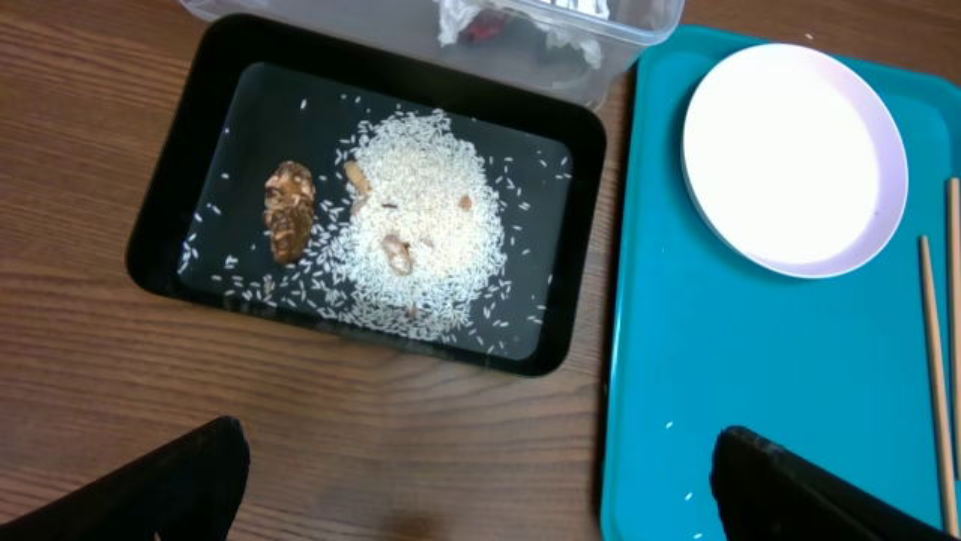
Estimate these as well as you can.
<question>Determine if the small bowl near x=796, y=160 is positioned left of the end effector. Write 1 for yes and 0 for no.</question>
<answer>0</answer>
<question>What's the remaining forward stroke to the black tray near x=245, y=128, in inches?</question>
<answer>Estimated 10.8in.</answer>
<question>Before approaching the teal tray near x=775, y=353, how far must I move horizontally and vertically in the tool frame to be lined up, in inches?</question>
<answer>Go 8.7in right and 5.6in down.</answer>
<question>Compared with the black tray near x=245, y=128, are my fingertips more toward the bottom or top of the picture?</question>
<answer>The fingertips are nearer the bottom of the picture than the black tray near x=245, y=128.</answer>
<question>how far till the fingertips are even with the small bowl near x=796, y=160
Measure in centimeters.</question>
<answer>Looks like 31.7cm.</answer>
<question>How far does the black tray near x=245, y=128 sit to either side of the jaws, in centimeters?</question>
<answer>Maybe 16.4cm left.</answer>
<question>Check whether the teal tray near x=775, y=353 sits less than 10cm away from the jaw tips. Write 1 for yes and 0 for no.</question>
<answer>0</answer>
